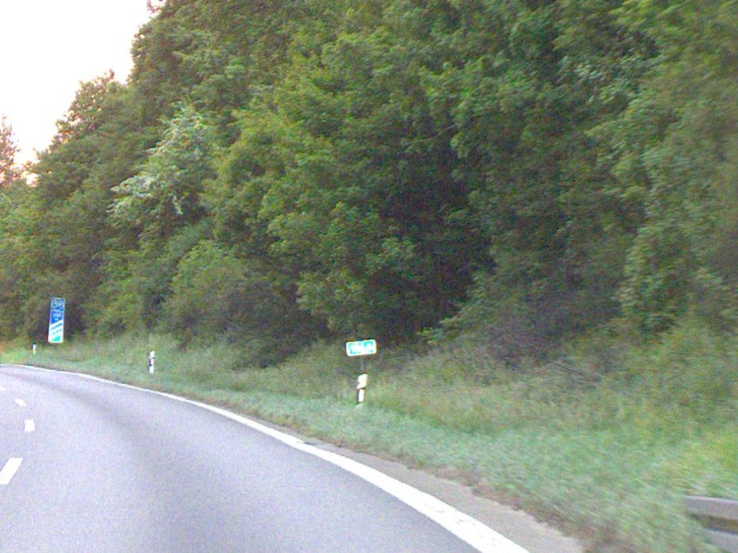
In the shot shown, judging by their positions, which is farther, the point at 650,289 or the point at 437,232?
the point at 437,232

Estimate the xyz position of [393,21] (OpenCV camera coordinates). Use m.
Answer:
(0.55, -5.81, 70.45)

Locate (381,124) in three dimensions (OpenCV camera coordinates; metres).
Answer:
(0.27, -3.33, 67.74)

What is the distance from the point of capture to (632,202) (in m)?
53.2

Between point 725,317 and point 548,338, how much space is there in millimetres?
11082

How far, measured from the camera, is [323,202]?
232ft

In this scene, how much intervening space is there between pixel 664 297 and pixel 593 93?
890 cm

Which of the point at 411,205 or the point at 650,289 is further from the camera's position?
the point at 411,205

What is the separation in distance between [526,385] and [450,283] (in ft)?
69.8

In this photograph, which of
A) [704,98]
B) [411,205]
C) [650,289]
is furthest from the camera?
[411,205]

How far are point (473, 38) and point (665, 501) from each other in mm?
41869

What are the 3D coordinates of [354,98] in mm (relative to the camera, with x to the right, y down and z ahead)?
(-328, -3988, 69144)

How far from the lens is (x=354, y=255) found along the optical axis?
2706 inches

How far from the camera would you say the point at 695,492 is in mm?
21489

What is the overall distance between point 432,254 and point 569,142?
1066 cm

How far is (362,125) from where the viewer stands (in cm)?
6965

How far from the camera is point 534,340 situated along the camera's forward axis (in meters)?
55.7

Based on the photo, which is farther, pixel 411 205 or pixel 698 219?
pixel 411 205

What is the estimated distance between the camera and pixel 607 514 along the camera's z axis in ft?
74.2

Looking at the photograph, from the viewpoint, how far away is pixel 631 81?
5181cm

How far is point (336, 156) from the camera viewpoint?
223 feet

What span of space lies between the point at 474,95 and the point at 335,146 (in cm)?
1085

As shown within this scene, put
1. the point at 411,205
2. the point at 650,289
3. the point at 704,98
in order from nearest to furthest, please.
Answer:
1. the point at 704,98
2. the point at 650,289
3. the point at 411,205
